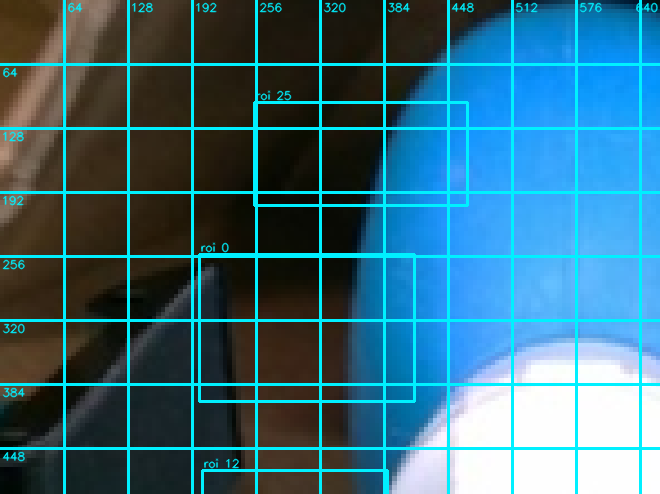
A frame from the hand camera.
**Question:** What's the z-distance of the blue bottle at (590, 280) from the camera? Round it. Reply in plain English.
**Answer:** The depth is 9 centimetres.

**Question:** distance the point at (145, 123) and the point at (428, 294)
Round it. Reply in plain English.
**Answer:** Just about 6 centimetres.

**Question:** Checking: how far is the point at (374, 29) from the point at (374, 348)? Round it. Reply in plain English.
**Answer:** Somewhere around 16 centimetres.

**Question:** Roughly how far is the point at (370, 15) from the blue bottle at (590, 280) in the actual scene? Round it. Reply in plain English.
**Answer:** roughly 15 centimetres

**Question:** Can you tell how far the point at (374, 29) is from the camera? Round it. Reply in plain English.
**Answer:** Maybe 25 centimetres.

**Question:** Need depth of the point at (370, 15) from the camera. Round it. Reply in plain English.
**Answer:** Close to 23 centimetres.

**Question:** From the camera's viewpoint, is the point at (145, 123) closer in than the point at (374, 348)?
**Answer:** No

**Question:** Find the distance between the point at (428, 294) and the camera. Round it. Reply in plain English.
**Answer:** 10 centimetres or so.

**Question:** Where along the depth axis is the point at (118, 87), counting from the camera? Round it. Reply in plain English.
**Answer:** It's 12 centimetres away.

